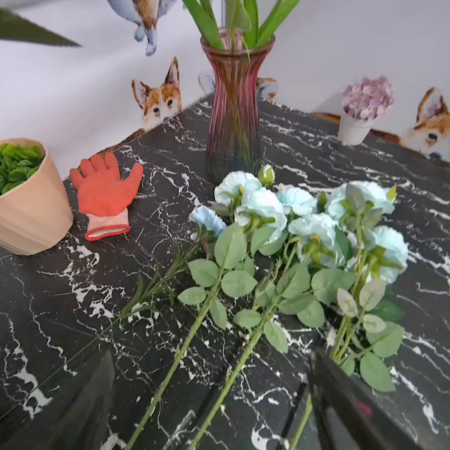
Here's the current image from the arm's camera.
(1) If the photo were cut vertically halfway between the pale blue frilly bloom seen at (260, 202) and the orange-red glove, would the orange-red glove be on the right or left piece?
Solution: left
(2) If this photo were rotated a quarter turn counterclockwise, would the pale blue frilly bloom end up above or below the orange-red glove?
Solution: above
